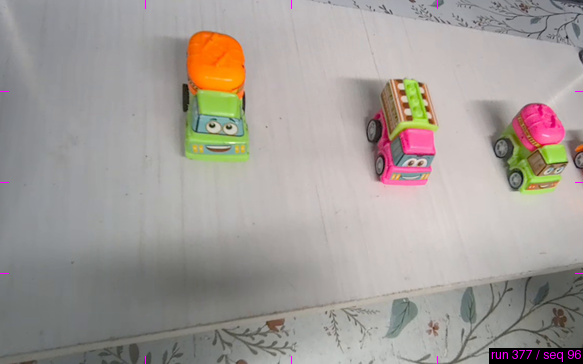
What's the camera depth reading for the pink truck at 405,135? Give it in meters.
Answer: Its depth is about 0.183 metres.
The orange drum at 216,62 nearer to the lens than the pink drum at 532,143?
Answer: yep
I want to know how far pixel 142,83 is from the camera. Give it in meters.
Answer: I'd estimate 0.199 metres.
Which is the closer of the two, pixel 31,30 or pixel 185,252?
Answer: Pixel 185,252.
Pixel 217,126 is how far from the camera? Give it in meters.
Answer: Around 0.167 metres.
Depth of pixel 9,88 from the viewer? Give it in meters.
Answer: About 0.182 metres from the camera.
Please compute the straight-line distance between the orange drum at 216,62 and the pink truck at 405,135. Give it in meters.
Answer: Straight line: 0.098 metres.
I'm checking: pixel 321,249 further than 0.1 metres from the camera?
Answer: yep
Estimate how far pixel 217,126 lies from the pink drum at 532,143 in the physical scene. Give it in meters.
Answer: Around 0.190 metres, point to point.
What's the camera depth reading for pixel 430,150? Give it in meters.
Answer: 0.183 metres or so.
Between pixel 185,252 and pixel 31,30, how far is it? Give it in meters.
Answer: It's about 0.132 metres.
